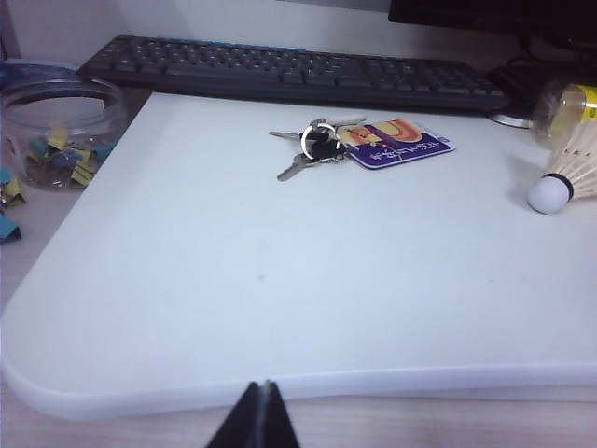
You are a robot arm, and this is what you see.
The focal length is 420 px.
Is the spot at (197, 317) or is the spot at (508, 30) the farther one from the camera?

the spot at (508, 30)

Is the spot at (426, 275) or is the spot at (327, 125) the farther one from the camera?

the spot at (327, 125)

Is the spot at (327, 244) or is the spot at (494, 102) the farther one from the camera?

the spot at (494, 102)

